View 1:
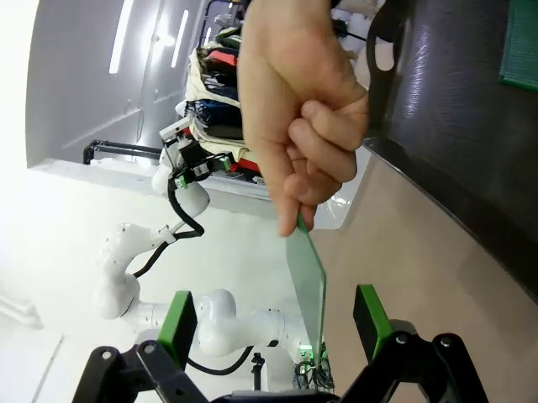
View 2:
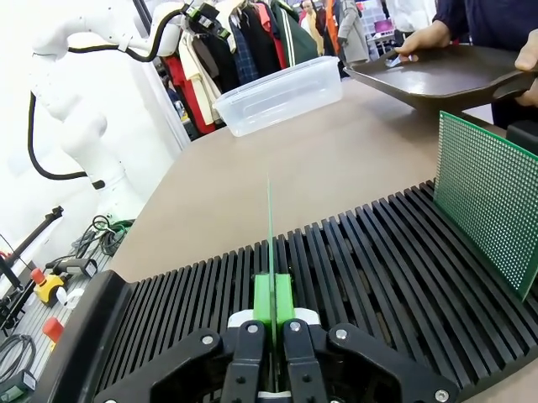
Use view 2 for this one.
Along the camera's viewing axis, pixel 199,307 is 0.222 meters out.
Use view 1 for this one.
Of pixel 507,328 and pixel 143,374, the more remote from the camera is pixel 507,328.
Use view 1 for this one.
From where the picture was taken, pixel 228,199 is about 2.007 meters away.
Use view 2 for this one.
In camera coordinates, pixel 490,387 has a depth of 0.104 meters.
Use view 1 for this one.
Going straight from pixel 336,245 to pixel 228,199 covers 1.442 meters.
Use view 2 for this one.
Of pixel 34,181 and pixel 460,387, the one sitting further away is pixel 34,181.
